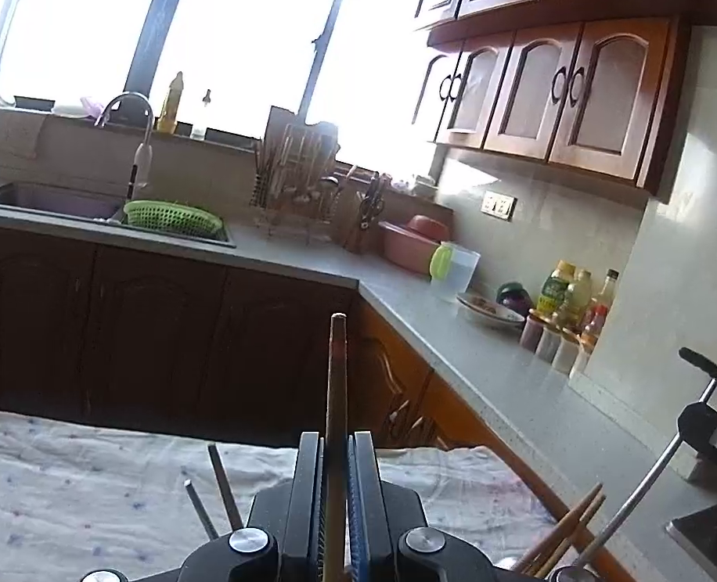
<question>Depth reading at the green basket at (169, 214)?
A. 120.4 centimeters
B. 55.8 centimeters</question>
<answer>A</answer>
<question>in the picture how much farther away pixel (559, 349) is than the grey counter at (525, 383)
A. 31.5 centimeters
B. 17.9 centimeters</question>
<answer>B</answer>
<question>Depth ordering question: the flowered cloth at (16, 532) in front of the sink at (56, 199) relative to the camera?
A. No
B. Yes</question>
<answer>B</answer>
